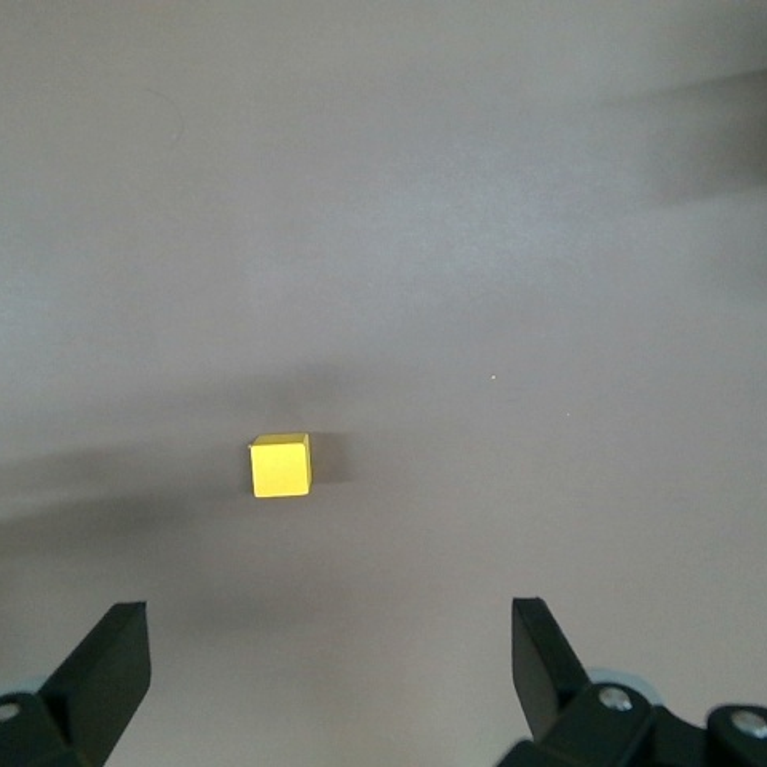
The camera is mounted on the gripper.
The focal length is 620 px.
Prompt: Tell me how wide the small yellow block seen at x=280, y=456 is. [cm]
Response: 5.4cm

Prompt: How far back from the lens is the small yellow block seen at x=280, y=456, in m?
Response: 0.560m

